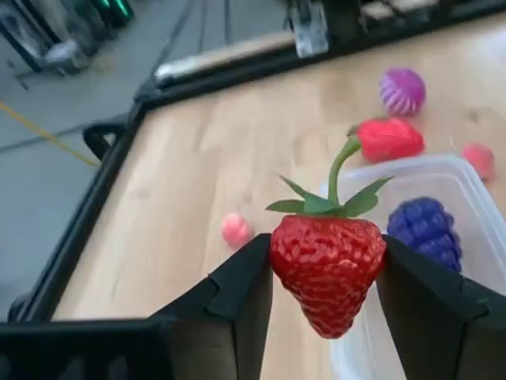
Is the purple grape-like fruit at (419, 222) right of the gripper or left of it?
Right
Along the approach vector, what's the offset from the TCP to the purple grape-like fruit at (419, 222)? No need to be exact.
0.13 meters
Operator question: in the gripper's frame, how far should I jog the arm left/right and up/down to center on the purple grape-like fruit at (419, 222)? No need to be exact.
Right: 0.08 meters, down: 0.05 meters
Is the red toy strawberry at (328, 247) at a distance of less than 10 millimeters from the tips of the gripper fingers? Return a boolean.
False
